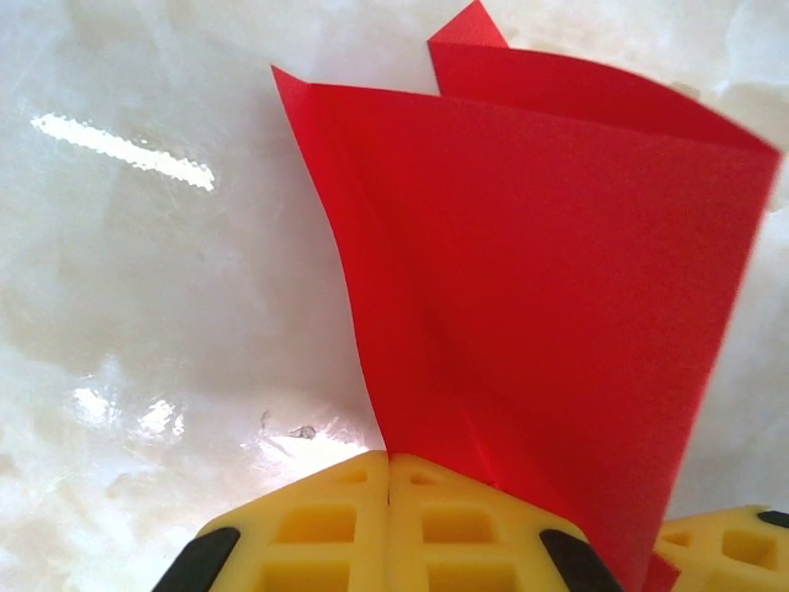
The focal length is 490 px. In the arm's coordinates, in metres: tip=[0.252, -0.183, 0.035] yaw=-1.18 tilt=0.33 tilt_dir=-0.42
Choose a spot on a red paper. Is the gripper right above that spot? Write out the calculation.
Red paper: at (543, 284)
Spot straight below the gripper: (365, 420)
Gap right in the image: about 0.025 m
Gap up in the image: about 0.039 m
Image right, in the arm's axes = (cos(yaw), sin(yaw)) = (cos(-1.18), sin(-1.18)) = (0.381, -0.925)
Image up, in the arm's axes = (-sin(yaw), cos(yaw)) = (0.925, 0.381)
Move = gap right * image right + gap up * image up = 0.025 * (0.381, -0.925) + 0.039 * (0.925, 0.381) = (0.046, -0.008) m
New position = tip + move = (0.252, -0.183) + (0.046, -0.008) = (0.298, -0.191) m
Distance to move = sqrt(0.046^2 + (-0.008)^2) = 0.047 m
Lined up (within 0.02 m)? 0.047 >= 0.02, so no
